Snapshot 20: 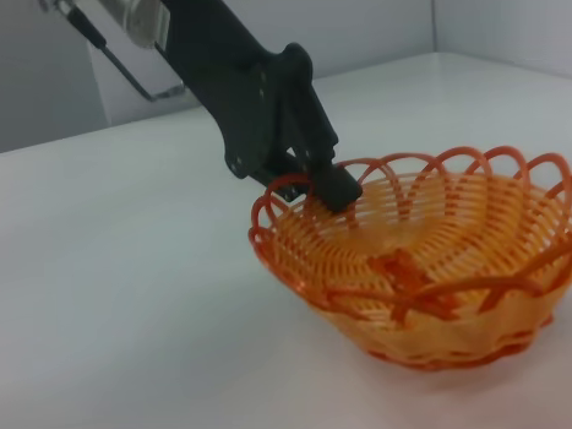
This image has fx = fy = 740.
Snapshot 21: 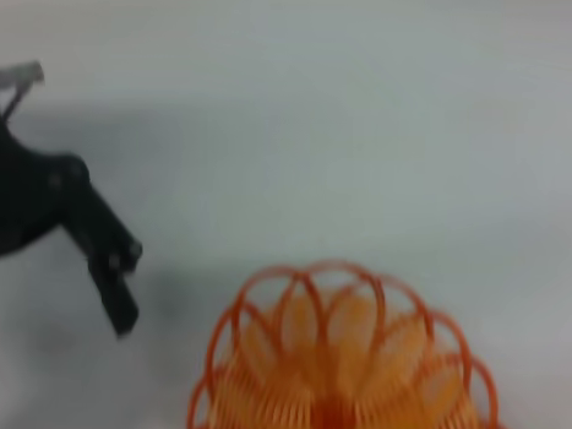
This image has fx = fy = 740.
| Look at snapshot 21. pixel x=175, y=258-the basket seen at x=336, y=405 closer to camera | the basket seen at x=336, y=405 |
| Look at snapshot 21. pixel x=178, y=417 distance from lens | 13 inches |
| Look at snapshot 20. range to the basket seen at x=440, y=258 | 14 inches |
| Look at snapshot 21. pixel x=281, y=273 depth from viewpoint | 15 inches |
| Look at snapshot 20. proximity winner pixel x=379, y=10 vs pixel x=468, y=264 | pixel x=468, y=264 |
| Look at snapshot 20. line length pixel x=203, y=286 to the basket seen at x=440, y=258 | 5 inches |
